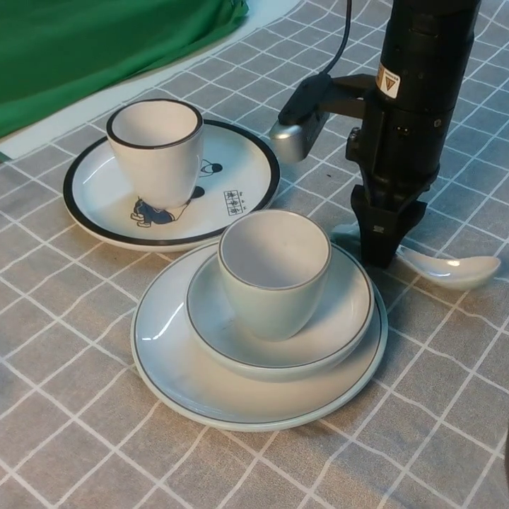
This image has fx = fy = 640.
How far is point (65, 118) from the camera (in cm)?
68.5
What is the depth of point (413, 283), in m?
0.517
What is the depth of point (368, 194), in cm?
47.2
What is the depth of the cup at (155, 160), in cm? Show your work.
True span: about 9.3 cm
Edges: (155, 100), (155, 208)
Span in the image = 208 - 100 = 108 px
Distance = focal length * true span / span in the image = 640 * 9.3 / 108 = 55.1 cm
